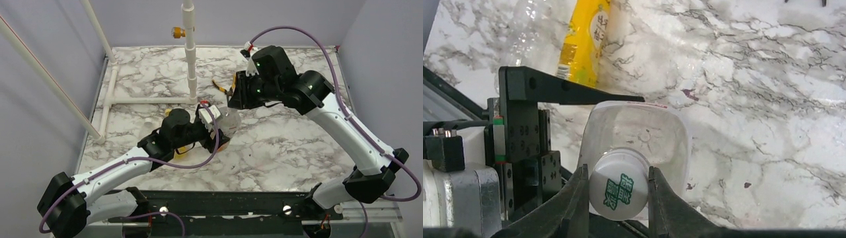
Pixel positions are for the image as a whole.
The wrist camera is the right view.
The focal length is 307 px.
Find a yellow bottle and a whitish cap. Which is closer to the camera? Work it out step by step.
Yellow bottle: pixel (588, 23), depth ≈ 40.8 cm
Whitish cap: pixel (617, 193), depth ≈ 13.9 cm
Comparison: 13.9 < 40.8
Closer: whitish cap
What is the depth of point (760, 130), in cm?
40.4
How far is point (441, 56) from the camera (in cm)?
60.4
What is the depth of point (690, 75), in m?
0.430
